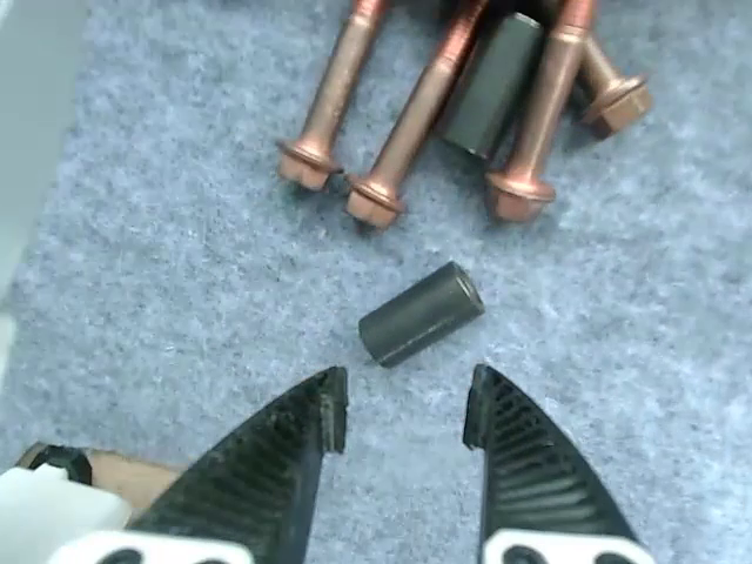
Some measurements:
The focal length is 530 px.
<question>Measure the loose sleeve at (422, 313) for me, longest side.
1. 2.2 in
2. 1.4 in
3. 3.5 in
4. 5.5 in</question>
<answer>2. 1.4 in</answer>
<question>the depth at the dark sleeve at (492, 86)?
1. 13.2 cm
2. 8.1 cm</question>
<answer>1. 13.2 cm</answer>
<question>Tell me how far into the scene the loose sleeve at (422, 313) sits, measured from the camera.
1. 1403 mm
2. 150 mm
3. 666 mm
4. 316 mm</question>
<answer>2. 150 mm</answer>
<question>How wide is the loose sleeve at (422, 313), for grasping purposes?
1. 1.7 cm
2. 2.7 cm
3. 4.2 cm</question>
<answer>1. 1.7 cm</answer>
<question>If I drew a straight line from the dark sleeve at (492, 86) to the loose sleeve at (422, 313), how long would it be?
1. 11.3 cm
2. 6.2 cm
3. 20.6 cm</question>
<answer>2. 6.2 cm</answer>
